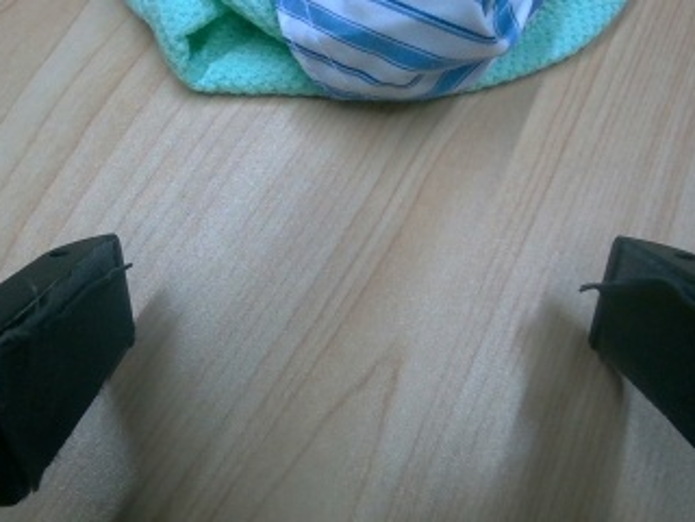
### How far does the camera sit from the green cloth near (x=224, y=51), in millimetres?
The depth is 119 mm.

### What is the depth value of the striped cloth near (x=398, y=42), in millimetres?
Somewhere near 95 mm.

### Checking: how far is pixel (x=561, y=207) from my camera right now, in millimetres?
Depth: 111 mm.

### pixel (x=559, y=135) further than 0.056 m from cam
Yep

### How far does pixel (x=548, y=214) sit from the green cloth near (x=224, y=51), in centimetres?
Roughly 8.9 cm in a straight line.

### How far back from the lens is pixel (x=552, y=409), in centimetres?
It's about 9.4 cm away.

